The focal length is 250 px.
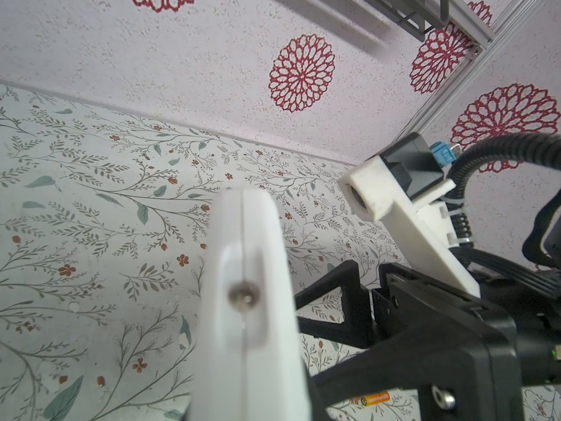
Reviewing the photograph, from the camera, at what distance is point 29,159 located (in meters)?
0.308

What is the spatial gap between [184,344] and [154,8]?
1.684ft

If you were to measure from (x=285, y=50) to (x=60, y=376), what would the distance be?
0.627 metres

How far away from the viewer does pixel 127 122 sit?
45.1cm

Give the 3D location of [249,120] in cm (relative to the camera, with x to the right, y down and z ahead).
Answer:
(-8.5, -22.1, 64.3)

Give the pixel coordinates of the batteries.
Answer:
(375, 398)

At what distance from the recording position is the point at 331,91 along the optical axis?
26.48 inches

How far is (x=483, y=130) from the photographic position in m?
0.728

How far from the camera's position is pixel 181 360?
254 millimetres

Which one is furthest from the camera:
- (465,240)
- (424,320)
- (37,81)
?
(37,81)

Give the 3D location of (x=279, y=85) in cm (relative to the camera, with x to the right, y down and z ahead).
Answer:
(-0.7, -28.8, 60.7)

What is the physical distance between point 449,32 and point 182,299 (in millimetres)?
849

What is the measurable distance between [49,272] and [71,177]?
5.56 inches

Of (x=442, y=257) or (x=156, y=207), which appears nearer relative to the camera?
(x=442, y=257)

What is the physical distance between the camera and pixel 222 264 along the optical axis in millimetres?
69

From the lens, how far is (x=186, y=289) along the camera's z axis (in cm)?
30.6

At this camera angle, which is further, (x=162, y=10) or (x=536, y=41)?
(x=536, y=41)

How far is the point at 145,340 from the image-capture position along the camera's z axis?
0.816ft
